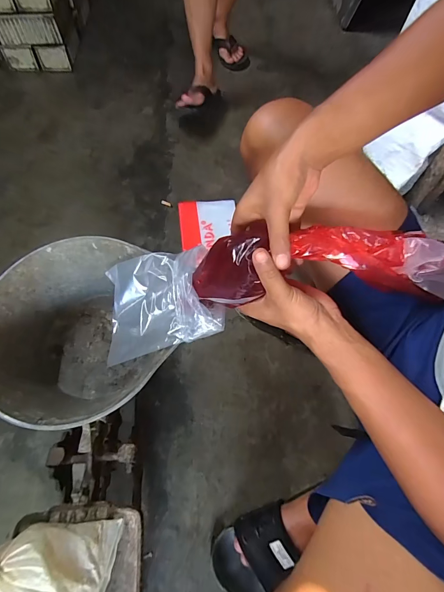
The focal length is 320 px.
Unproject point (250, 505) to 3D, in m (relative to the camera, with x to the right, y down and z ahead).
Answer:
(0.046, 0.357, 0.573)

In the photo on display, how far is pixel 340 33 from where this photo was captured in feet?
4.388

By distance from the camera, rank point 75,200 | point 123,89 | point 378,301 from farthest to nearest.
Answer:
point 123,89 → point 75,200 → point 378,301

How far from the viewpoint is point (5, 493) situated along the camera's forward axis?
548 mm

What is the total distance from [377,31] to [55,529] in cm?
192.1

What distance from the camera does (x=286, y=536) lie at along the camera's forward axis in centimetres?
50.1

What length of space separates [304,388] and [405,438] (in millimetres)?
358

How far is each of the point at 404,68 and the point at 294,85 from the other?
1.102 m

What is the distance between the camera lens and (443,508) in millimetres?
297

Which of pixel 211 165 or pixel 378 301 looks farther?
pixel 211 165

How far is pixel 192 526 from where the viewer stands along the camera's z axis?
0.555 meters

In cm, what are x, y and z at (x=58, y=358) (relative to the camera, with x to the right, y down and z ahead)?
(-25.2, 9.3, 48.2)

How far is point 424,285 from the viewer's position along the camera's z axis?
1.300 feet

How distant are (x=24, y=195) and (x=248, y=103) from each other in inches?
31.74

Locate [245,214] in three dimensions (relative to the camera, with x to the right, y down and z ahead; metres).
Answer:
(0.026, -0.095, 0.359)

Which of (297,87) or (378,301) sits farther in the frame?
(297,87)

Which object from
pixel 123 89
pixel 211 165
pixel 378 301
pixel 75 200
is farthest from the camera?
pixel 123 89

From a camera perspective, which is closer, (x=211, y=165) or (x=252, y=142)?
(x=252, y=142)

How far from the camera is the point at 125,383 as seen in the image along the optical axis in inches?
18.24

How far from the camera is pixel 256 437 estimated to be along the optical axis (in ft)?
2.042

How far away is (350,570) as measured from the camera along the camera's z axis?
28.5cm

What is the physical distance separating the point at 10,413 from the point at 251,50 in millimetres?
1474

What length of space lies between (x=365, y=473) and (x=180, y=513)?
0.332 m
